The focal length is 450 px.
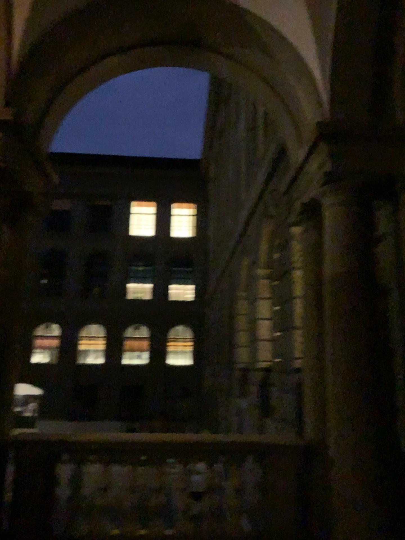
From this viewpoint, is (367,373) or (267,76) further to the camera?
(267,76)

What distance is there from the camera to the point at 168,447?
3809 mm

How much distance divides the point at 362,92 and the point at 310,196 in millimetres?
948

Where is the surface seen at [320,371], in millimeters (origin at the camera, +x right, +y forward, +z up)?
(994, 3773, -894)

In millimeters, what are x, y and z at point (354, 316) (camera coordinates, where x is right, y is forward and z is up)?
(1160, 3430, -396)

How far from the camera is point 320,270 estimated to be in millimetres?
3629

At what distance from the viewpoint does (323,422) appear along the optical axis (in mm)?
3766

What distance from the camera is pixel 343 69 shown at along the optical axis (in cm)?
376

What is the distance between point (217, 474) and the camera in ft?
12.7

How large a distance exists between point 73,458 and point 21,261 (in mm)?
1817

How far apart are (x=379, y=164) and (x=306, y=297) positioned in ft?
4.36

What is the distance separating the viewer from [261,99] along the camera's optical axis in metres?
4.88

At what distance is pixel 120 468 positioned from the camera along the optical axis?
3824 millimetres

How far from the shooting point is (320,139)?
12.6ft

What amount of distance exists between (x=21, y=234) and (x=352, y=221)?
9.72 feet

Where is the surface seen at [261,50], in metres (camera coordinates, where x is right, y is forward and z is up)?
(0.56, 4.22, 2.00)

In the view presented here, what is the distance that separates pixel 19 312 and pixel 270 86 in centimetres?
330

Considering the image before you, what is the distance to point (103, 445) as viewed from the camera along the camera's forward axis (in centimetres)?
379

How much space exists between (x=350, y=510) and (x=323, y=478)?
0.64 meters
